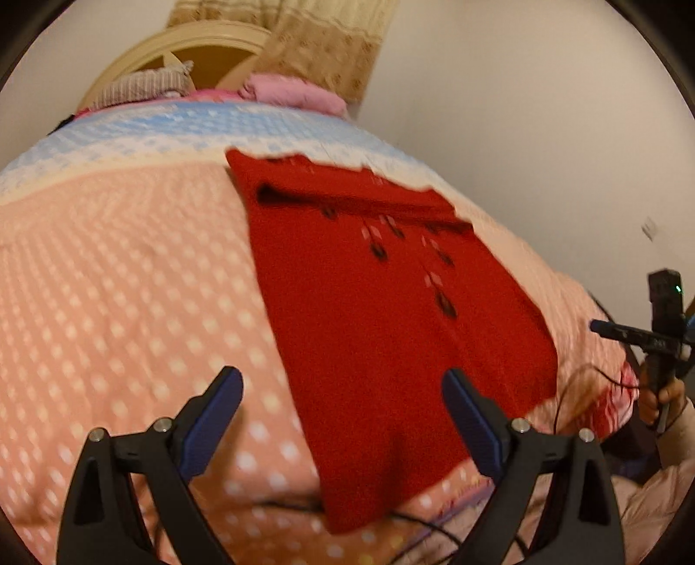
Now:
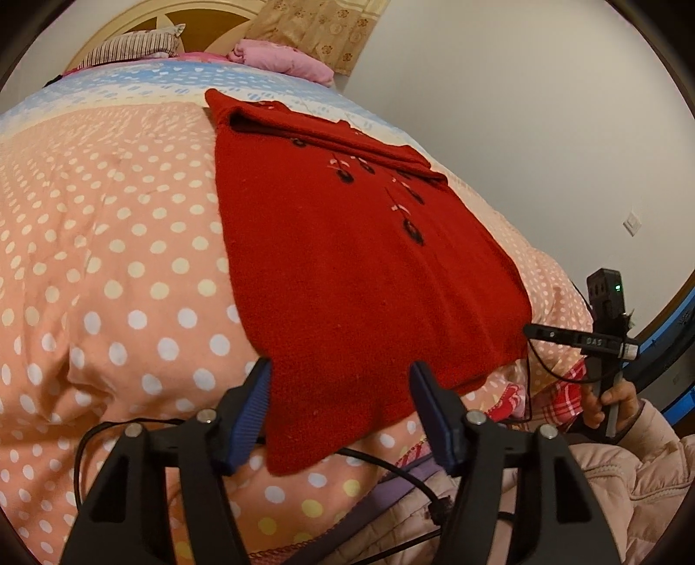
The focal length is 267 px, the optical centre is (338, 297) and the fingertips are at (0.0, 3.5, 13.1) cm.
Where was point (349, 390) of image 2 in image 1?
[394, 472]
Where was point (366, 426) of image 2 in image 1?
[409, 492]
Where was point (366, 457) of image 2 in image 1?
[408, 517]
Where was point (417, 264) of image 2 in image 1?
[451, 344]
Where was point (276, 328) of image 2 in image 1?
[332, 431]
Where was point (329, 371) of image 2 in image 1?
[377, 456]
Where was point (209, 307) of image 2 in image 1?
[275, 419]
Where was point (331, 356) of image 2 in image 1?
[379, 447]
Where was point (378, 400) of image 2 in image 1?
[418, 472]
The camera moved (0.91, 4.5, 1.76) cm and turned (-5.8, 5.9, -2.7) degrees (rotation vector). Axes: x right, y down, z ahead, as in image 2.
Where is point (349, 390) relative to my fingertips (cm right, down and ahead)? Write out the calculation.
In image 1: (394, 472)
Lens distortion: too large to triangulate
Depth ≈ 12.1 cm
Right of the camera ≈ 0.5 cm
Down from the camera ≈ 4.4 cm
Offset = (right, down, depth) − fingertips = (0.5, 4.4, 12.1) − (0.0, 3.5, 13.1) = (0.5, 0.9, -1.0) cm
Between the fingers? yes
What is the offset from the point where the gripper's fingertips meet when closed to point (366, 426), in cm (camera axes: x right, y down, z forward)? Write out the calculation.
In image 1: (409, 492)
Lens distortion: too large to triangulate
Depth ≈ 12.1 cm
Right of the camera ≈ 1.4 cm
Down from the camera ≈ 6.4 cm
Offset = (right, down, depth) − fingertips = (1.4, 6.4, 12.1) − (0.0, 3.5, 13.1) = (1.4, 2.9, -1.0) cm
Between the fingers? no
